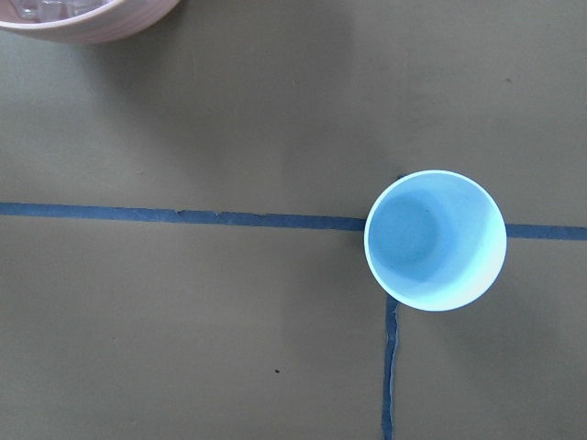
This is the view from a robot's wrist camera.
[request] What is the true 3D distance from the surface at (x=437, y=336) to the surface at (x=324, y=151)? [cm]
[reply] 16.1 cm
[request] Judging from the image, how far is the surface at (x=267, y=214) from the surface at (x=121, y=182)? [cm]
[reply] 11.4 cm
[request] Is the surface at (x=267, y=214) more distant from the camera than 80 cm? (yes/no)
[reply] no
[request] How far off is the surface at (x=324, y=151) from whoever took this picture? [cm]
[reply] 31.8 cm
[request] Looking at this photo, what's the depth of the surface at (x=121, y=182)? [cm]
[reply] 32.5 cm
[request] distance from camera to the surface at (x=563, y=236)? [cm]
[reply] 31.2 cm
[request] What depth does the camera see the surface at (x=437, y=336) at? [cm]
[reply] 31.7 cm
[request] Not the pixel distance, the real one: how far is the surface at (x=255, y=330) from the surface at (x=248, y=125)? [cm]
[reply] 15.5 cm
